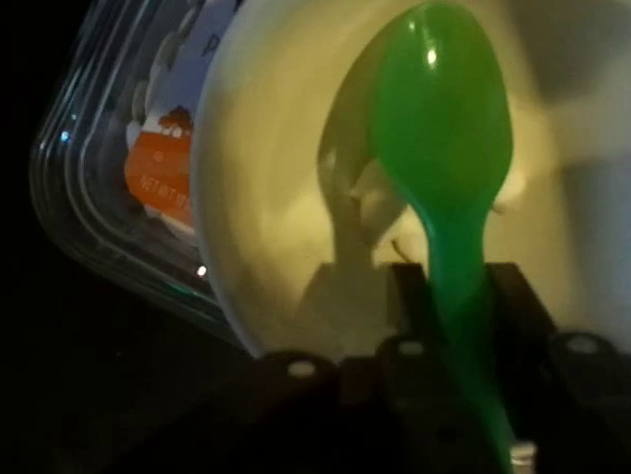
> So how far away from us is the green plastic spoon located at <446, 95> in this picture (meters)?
Its depth is about 0.156 meters.
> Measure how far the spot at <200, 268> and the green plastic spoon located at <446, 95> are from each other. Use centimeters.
My estimate is 9.8 centimeters.
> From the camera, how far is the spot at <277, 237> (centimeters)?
Somewhere near 17.4 centimeters.
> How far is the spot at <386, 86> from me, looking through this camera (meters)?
I'd estimate 0.163 meters.
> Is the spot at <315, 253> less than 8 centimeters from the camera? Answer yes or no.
no
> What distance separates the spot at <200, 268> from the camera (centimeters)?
The camera is 22.4 centimeters from the spot at <200, 268>.
